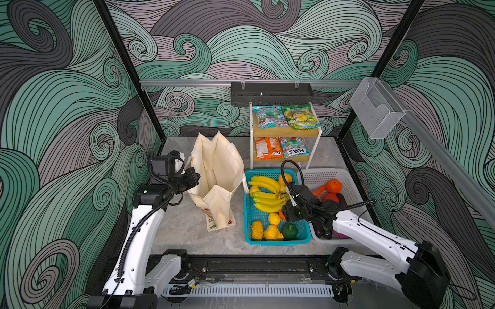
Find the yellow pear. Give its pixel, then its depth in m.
(272, 233), 0.786 m
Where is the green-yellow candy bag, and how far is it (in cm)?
(299, 117), 79.3 cm
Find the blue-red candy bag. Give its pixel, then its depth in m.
(267, 117), 0.792 m
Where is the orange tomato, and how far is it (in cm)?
(333, 186), 93.3 cm
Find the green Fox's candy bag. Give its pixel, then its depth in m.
(292, 146), 0.930 m
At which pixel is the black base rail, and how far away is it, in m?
(205, 267), 0.750 m
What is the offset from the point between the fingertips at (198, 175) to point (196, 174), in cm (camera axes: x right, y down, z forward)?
-0.3, -0.6, -1.9
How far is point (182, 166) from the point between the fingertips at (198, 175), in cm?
14.2
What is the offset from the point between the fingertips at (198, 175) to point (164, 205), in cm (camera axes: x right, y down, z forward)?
-1.8, 3.9, -28.4
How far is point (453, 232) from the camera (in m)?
0.611
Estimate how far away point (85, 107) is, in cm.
66.8
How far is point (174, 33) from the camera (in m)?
0.813
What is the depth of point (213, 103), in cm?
108.9
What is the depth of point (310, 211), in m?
0.616
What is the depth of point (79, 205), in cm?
65.1
